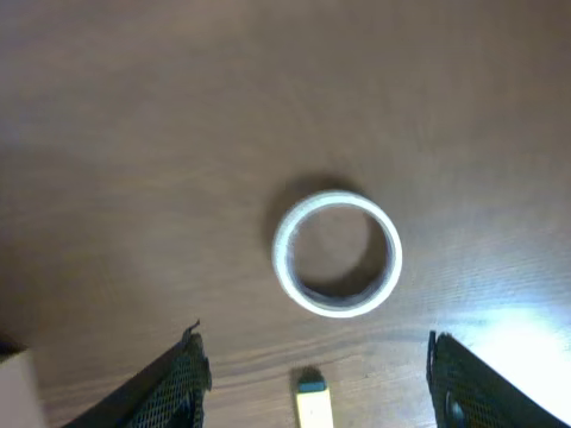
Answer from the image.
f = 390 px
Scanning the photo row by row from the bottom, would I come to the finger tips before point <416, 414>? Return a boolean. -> false
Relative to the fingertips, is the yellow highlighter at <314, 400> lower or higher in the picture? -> lower
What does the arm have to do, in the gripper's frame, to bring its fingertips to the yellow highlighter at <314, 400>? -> left by 0.5 cm; down by 18.8 cm; forward by 14.1 cm
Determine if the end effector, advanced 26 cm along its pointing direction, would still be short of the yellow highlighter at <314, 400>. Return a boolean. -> false
